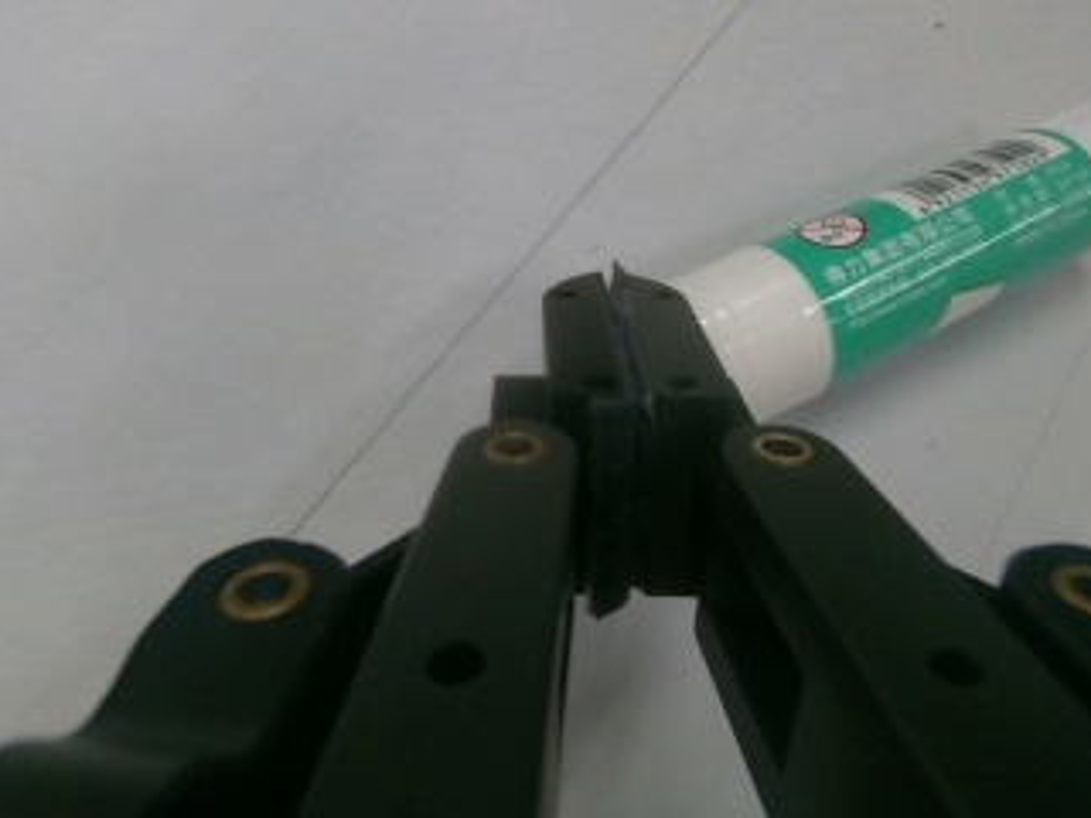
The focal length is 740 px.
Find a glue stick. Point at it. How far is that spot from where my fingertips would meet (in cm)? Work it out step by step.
Where the fingertips would meet: at (588, 376), depth: about 10.8 cm
Glue stick: at (823, 298), depth: about 10.4 cm
Forward = object depth - fingertip depth = 10.4 - 10.8 = -0.4 cm
Right of the fingertips: about 3.3 cm
Down from the fingertips: about -1.1 cm
Straight-line distance = sqrt(forward^2 + right^2 + down^2) = sqrt((-0.4)^2 + 3.3^2 + (-1.1)^2) = 3.5 cm
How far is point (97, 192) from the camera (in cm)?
13.0
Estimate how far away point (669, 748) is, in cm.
10.8
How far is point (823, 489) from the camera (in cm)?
7.2
